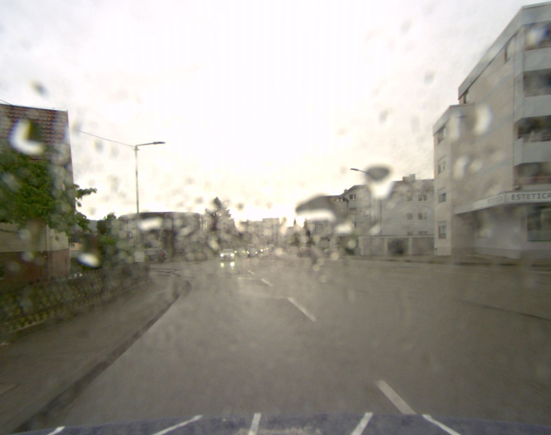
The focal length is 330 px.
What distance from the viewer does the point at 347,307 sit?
823 cm

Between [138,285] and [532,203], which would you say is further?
[532,203]

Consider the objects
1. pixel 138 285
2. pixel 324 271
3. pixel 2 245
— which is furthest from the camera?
pixel 324 271

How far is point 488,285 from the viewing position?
11130 millimetres

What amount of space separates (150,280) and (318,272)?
351 inches

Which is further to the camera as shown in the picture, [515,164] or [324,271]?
[515,164]

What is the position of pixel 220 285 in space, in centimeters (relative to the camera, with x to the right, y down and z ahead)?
(-241, 298, 1392)

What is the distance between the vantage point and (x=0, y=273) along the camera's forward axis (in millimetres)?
12957

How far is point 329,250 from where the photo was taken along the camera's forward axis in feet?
187

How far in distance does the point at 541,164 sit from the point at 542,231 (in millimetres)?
4658

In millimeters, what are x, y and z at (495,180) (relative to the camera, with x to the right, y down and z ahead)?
(15716, -2518, 24895)

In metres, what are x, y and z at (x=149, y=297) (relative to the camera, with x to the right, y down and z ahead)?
(-4.19, 2.65, 10.41)

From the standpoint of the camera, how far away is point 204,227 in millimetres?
61917

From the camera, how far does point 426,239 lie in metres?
39.3

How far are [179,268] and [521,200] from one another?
23.7 metres

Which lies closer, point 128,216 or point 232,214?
point 128,216

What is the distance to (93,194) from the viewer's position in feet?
32.9

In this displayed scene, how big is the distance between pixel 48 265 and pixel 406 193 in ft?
148

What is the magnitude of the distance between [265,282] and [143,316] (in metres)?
7.31

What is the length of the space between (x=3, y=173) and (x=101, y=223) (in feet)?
188

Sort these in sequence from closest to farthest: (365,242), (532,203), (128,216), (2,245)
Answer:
1. (2,245)
2. (532,203)
3. (365,242)
4. (128,216)

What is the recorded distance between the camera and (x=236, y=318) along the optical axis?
7.38m

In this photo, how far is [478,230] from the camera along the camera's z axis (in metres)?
27.6
